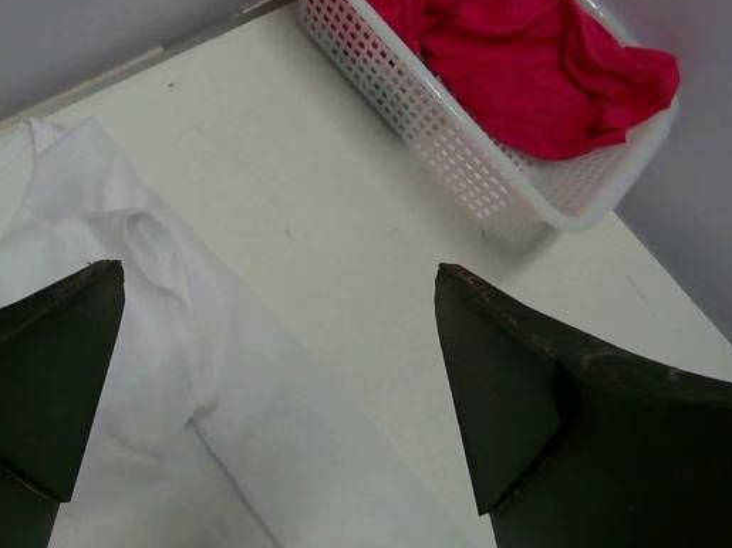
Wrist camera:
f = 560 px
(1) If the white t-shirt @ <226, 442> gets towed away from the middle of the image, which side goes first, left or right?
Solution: left
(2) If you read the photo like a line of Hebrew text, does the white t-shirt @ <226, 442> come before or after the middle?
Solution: after
